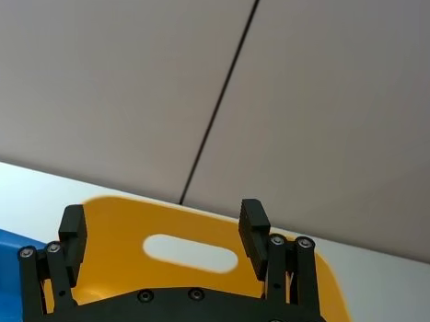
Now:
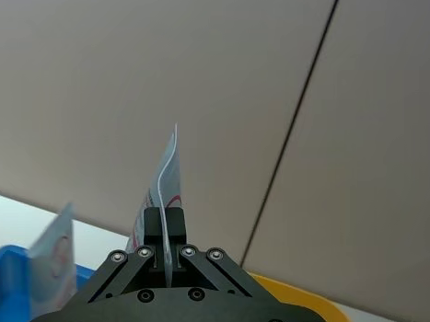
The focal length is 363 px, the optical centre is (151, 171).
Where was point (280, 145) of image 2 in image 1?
[241, 29]
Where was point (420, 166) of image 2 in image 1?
[417, 56]
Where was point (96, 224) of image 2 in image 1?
out of view
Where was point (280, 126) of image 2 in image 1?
out of view
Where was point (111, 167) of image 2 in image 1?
[3, 69]
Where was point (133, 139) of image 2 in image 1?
[30, 22]
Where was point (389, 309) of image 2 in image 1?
[345, 231]
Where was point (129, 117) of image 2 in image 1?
out of view
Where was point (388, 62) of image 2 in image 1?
out of view
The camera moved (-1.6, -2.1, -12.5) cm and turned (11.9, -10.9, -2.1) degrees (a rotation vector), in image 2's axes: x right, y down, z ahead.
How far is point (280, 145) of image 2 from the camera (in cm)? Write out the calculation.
Same point in image 1: (241, 29)
Lens distortion: small
Corrected for the turn = (241, 29) rotated by (-11.9, 10.9, 2.1) degrees = (315, 109)
Parallax in y = 109 - 145 = -36 px
Pixels from centre = 109 - 171 = -62 px
Depth = (focal length × move down - pixels from centre × move ahead) / parallax = (363 × (-2.1) - (-62) × (-12.5)) / (-36) = (-762.3 - 775) / (-36) = -1537.3 / (-36) = 42.7 cm
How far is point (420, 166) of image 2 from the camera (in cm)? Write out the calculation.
Same point in image 1: (417, 56)
Lens distortion: small
Corrected for the turn = (417, 56) rotated by (-11.9, 10.9, 2.1) degrees = (529, 134)
Parallax in x = 529 - 420 = 109 px
Pixels from centre = 529 - 151 = 378 px
Depth = (focal length × move right - pixels from centre × move ahead) / parallax = (363 × (-1.6) - 378 × (-12.5)) / 109 = (-580.8 - (-4725)) / 109 = 4144.2 / 109 = 38.0 cm
